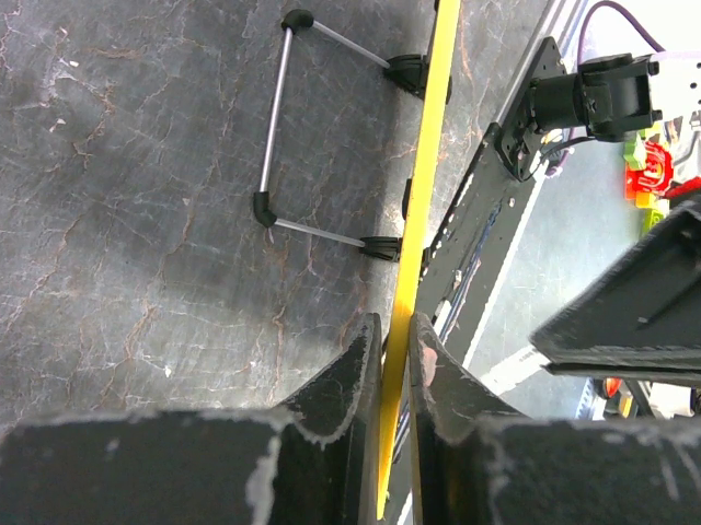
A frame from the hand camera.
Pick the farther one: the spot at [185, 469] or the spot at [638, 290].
the spot at [638, 290]

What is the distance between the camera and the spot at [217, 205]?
12.5 inches

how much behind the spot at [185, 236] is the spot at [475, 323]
8.5 inches

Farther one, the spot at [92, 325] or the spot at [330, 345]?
the spot at [330, 345]

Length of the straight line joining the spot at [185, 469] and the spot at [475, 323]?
20.2 inches

